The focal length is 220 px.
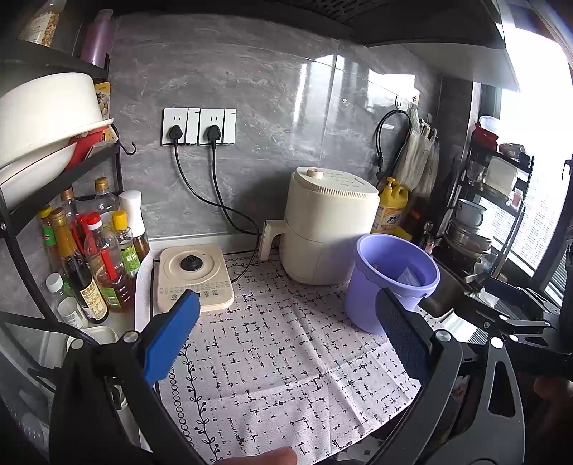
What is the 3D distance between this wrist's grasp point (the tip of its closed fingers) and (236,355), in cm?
30.4

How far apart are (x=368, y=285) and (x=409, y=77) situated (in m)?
0.775

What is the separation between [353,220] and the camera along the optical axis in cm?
46.1

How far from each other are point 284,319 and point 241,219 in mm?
309

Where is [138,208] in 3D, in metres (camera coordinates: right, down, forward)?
(-0.335, -0.047, 0.418)

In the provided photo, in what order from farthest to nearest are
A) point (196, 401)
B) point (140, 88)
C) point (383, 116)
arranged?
point (383, 116)
point (140, 88)
point (196, 401)

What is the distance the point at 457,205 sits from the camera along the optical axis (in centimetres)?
72.5

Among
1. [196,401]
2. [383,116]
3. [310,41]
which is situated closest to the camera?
[196,401]

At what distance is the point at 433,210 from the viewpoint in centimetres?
78.8

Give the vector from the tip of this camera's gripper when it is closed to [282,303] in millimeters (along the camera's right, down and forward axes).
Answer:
(-7, 134, 350)

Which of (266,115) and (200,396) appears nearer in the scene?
(200,396)

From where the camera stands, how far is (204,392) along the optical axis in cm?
26.8

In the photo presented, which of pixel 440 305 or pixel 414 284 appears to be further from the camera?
pixel 440 305

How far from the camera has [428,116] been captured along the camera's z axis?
2.322 ft

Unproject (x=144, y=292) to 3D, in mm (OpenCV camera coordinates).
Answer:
(-320, 143, 410)

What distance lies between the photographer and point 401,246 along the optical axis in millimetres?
478

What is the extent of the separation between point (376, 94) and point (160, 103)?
0.637m

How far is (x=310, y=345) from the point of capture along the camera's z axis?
38.5 centimetres

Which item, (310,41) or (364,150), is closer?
(310,41)

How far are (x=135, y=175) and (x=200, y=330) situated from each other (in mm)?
388

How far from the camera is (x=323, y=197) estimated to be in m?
0.431

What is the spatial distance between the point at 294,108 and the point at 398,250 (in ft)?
1.470

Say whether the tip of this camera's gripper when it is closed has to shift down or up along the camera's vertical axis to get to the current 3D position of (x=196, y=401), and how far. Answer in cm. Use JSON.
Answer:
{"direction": "down", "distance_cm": 24.0}

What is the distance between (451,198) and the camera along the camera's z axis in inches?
29.40

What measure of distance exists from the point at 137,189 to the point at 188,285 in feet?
0.887

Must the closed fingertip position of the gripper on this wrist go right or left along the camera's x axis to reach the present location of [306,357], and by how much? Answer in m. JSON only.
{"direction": "right", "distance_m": 0.038}

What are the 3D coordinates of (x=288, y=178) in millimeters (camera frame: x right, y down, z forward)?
(8, -145, 618)
